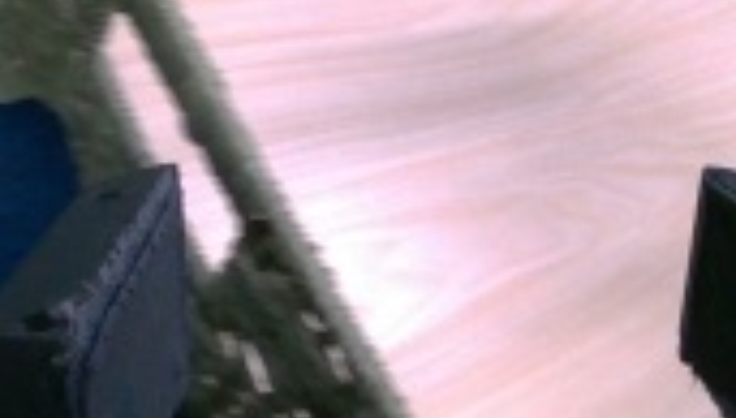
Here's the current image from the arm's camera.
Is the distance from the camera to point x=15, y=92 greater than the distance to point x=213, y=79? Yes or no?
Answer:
Yes.
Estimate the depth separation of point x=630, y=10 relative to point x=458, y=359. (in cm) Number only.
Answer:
20.8
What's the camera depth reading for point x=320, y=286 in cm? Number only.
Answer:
20.1
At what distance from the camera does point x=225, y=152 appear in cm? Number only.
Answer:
21.7
